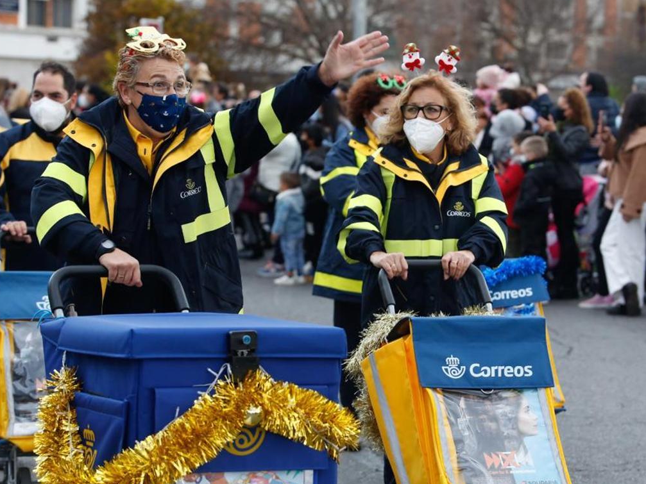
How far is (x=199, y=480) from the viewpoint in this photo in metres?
3.62

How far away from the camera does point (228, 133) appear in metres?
4.77

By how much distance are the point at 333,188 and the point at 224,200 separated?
2.56m

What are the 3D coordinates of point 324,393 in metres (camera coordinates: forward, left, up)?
(3.74, -0.01, -0.43)

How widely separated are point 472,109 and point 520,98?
902cm

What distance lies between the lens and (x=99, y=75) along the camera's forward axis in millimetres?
44491

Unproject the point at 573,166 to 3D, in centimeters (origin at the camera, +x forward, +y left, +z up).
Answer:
(1330, -254, 76)

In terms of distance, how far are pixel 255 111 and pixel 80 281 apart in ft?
2.88

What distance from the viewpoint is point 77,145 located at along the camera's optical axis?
15.5 ft

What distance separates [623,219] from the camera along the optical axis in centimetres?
1237

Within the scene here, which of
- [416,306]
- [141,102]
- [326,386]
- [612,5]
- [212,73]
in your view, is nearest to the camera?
[326,386]

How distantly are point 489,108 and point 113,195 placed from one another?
439 inches

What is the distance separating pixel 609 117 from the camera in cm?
1464

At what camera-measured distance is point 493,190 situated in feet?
19.0

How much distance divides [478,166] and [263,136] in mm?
1366

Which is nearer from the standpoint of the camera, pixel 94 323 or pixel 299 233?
pixel 94 323

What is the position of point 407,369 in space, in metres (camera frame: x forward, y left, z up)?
(4.47, -0.29, -0.43)

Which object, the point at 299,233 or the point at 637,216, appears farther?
the point at 299,233

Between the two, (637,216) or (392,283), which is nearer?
(392,283)

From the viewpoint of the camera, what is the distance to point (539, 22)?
168 feet

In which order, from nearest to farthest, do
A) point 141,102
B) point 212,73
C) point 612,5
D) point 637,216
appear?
point 141,102 → point 637,216 → point 212,73 → point 612,5

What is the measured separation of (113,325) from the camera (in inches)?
144

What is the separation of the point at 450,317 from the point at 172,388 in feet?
4.03
